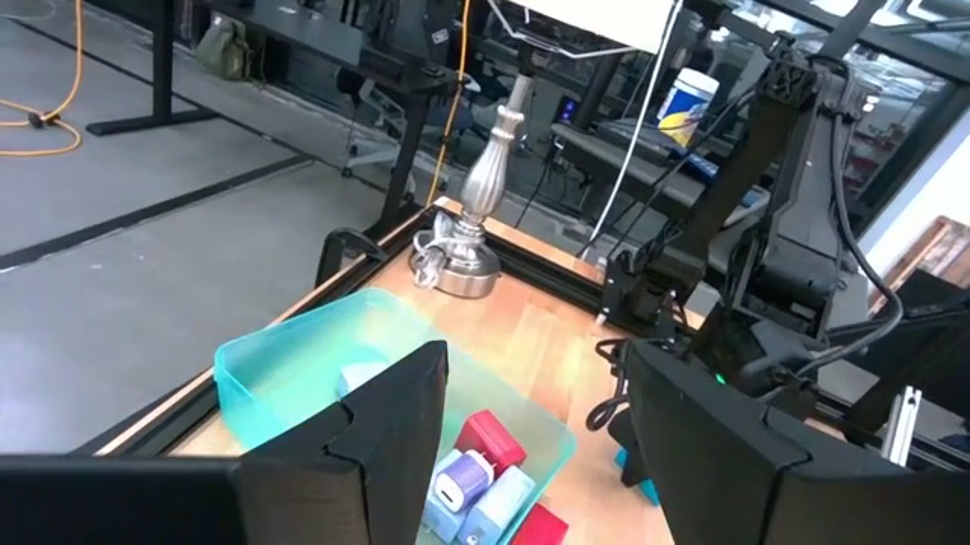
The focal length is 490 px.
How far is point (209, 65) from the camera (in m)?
3.358
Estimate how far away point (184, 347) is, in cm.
148.0
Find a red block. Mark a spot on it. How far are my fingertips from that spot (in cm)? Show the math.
Where the fingertips would meet: at (535, 363), depth ≈ 11.0 cm
Red block: at (487, 438), depth ≈ 41.1 cm
Forward = object depth − fingertip depth = 41.1 − 11.0 = 30.1 cm
Right of the fingertips ≈ -1.2 cm
Down from the fingertips ≈ 11.6 cm
Distance = √(forward² + right² + down²) = √(30.1² + (-1.2)² + 11.6²) = 32.3 cm
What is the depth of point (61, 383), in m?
1.252
